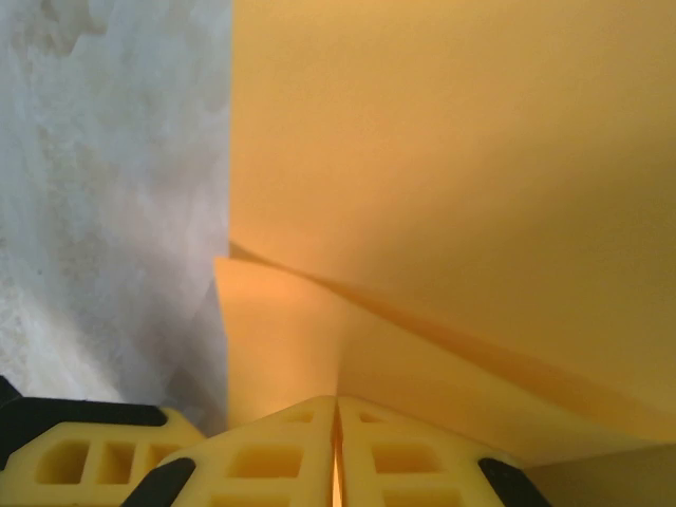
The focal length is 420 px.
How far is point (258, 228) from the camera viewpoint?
0.319ft

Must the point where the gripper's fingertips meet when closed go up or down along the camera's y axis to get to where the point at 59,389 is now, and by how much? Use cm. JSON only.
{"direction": "down", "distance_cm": 3.3}

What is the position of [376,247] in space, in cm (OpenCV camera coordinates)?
(0.7, -0.2, 7.9)

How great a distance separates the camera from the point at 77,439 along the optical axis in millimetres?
104

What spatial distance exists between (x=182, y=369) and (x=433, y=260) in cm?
9.6

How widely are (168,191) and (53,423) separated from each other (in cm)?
6.8

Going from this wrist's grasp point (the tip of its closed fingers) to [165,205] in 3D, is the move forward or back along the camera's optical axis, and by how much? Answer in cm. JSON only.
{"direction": "forward", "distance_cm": 2.6}

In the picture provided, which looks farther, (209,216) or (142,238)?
(142,238)

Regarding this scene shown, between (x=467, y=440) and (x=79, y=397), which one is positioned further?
(x=79, y=397)

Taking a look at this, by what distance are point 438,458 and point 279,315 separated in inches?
1.89

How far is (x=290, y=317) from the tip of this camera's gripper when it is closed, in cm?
2.5

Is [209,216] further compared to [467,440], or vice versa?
[209,216]

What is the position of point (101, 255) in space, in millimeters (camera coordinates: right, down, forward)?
(-87, -1, 152)

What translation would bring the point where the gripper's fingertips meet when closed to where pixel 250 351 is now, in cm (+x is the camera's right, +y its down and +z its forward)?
(-2.3, -1.1, 1.5)

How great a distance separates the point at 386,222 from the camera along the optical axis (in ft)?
0.25

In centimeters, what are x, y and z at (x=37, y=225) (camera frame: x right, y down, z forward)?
(-13.7, -1.5, 18.7)

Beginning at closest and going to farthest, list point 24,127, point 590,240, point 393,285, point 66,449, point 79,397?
1. point 590,240
2. point 393,285
3. point 66,449
4. point 24,127
5. point 79,397

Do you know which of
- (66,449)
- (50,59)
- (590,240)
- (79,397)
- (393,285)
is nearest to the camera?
(590,240)

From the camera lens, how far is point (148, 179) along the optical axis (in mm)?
122

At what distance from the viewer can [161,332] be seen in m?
0.14

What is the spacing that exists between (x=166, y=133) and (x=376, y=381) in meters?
0.09

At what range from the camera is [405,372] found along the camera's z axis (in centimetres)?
8.0

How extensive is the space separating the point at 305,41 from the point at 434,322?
5.8 centimetres

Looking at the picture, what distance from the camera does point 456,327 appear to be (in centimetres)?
7.1

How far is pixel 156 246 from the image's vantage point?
0.13 metres

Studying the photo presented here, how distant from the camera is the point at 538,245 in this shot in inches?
2.42

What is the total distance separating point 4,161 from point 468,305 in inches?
8.94
